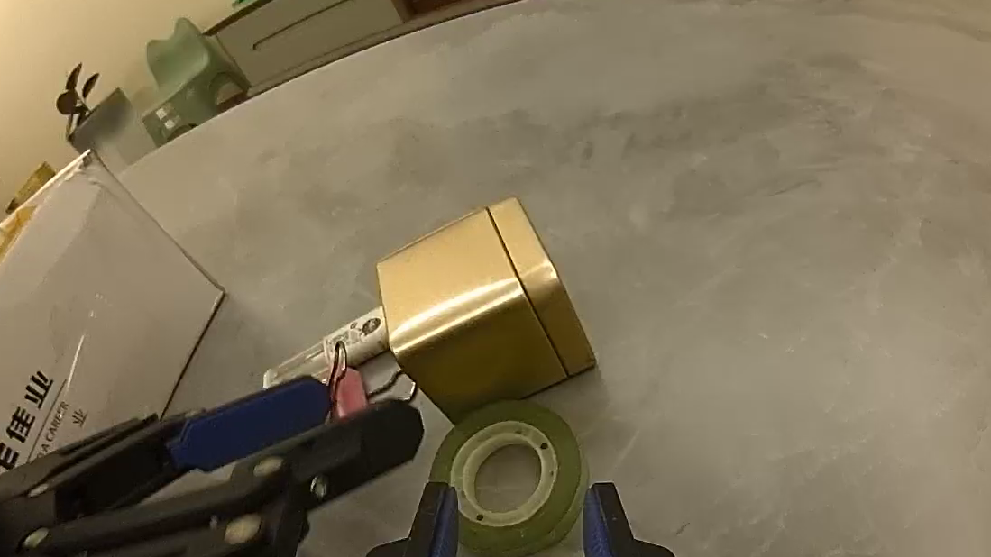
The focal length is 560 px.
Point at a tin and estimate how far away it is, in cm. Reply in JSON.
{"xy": [476, 309], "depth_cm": 15.1}
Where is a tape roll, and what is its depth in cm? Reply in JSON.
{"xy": [512, 476], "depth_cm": 17.1}
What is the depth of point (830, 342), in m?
0.16
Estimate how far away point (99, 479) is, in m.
0.13
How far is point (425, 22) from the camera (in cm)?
130.5
